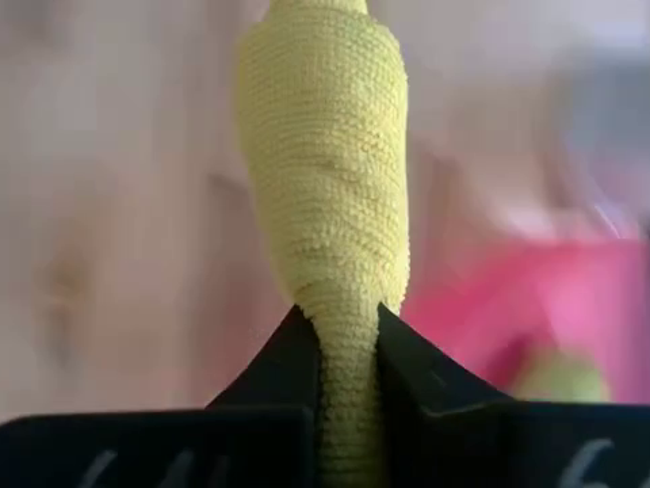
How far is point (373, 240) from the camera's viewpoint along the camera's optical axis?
0.310ft

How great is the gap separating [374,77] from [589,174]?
0.973 ft

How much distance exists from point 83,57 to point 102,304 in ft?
0.316

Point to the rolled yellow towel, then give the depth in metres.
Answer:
(325, 163), 0.095 metres

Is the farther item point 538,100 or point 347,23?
point 538,100

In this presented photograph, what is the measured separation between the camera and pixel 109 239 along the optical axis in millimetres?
172

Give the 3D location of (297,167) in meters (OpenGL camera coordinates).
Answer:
(-0.006, 0.017, -0.095)

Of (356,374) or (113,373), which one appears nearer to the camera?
(356,374)

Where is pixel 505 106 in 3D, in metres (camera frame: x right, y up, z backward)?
(0.113, 0.087, -0.287)

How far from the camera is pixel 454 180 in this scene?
0.882 ft

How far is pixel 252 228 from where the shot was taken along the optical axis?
0.672 feet

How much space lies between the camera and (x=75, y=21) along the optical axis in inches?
6.29

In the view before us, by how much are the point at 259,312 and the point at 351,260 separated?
127mm

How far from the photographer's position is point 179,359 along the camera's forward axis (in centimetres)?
19.0

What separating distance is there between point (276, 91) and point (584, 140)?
1.001ft

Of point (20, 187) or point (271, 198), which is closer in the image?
point (271, 198)

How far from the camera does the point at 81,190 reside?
16.5cm

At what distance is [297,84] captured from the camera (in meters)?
0.099
